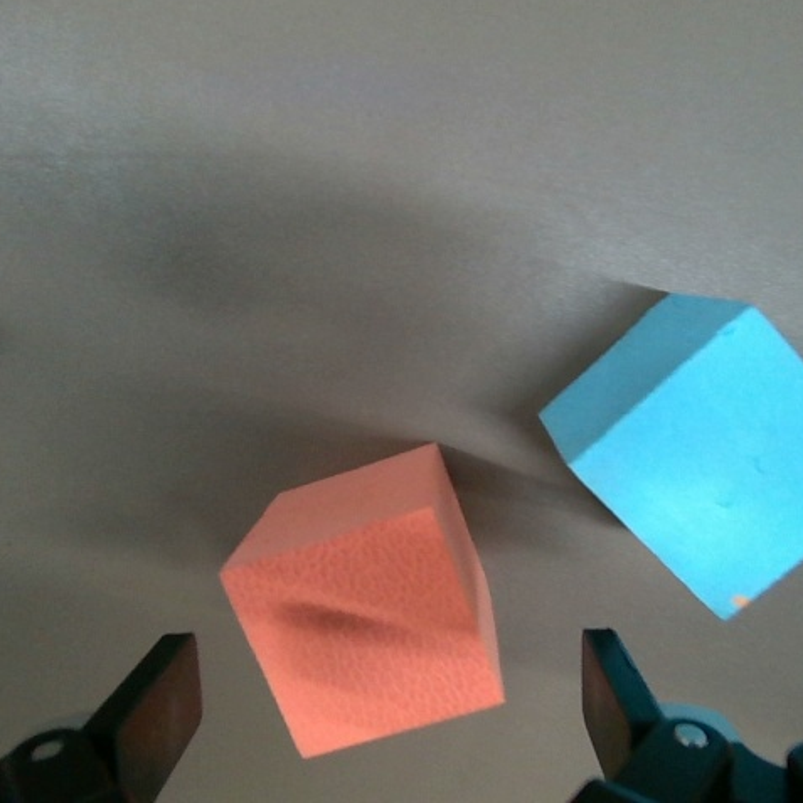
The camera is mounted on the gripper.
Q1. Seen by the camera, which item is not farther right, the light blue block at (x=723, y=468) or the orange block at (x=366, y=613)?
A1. the orange block

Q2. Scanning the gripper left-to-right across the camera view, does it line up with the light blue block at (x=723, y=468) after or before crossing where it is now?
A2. after

